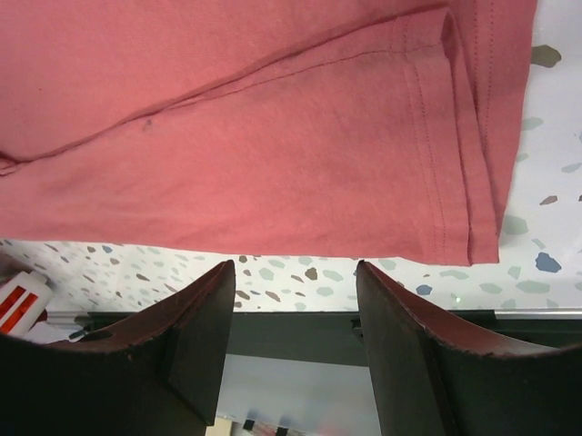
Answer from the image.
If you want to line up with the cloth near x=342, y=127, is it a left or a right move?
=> right
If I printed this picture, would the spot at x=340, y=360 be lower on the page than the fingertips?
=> yes
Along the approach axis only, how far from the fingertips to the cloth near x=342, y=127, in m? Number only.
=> 0.084
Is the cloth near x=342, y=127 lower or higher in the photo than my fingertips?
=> higher
